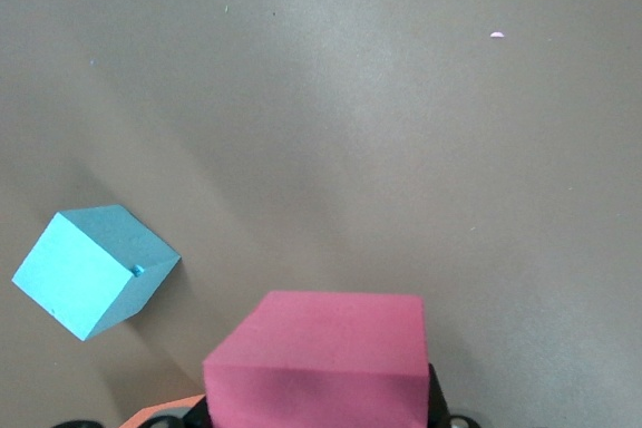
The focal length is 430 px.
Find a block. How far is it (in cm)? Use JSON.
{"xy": [318, 381], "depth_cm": 11.2}
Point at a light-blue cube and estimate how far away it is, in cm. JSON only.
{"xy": [95, 266], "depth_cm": 26.7}
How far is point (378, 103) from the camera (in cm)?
29.0
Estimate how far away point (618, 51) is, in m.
0.27
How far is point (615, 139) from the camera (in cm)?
27.6
